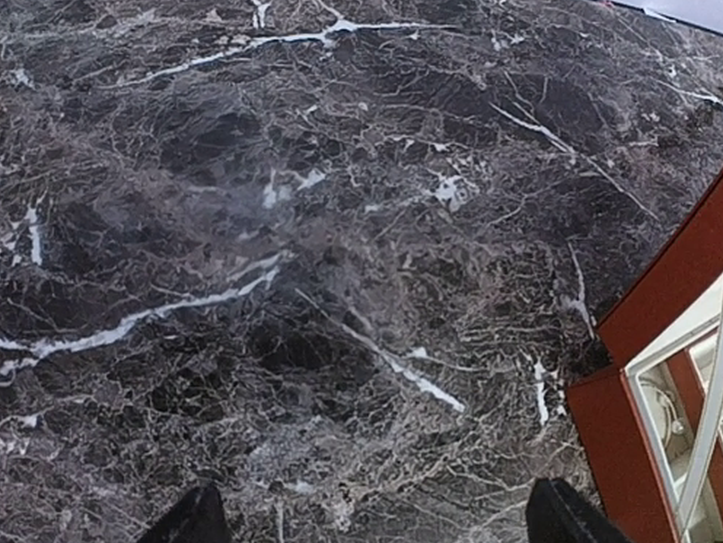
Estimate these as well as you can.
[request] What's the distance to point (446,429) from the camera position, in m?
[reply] 0.268
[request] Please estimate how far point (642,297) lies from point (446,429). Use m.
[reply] 0.127
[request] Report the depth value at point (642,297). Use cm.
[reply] 21.7
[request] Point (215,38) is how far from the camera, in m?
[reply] 0.332
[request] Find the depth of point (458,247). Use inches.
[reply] 12.3
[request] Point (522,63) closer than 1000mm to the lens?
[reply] yep
